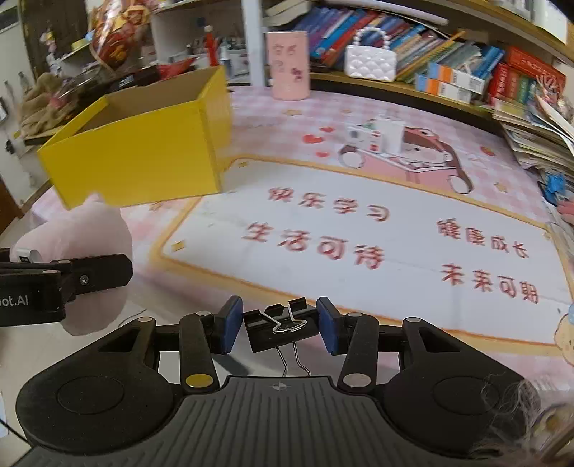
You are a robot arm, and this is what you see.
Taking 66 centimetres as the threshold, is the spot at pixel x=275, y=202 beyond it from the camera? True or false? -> False
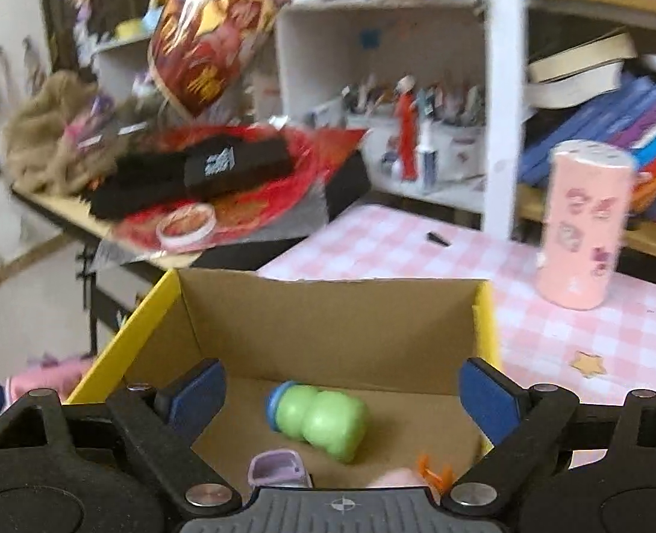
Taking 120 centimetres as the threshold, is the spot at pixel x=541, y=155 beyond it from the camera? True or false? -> False
